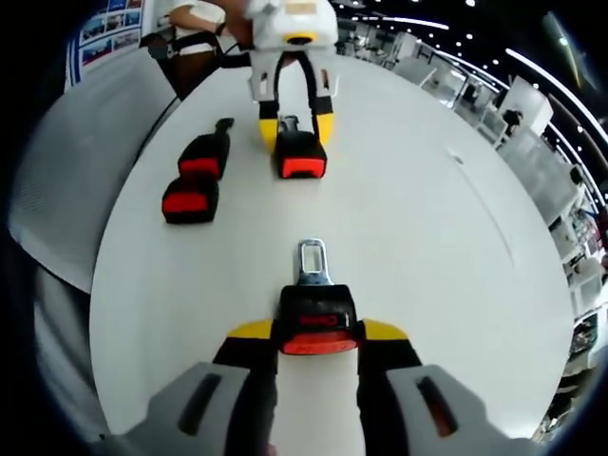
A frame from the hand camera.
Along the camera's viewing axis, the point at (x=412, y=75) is 1.00 m out.
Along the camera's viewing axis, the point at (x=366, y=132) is 0.31 m out.
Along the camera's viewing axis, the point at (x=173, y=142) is 0.23 m out.
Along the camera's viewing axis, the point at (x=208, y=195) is 0.16 m out.
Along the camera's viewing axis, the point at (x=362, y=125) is 0.32 m out.
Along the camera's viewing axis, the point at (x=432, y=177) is 0.27 m out.
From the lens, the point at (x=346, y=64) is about 0.82 m away.
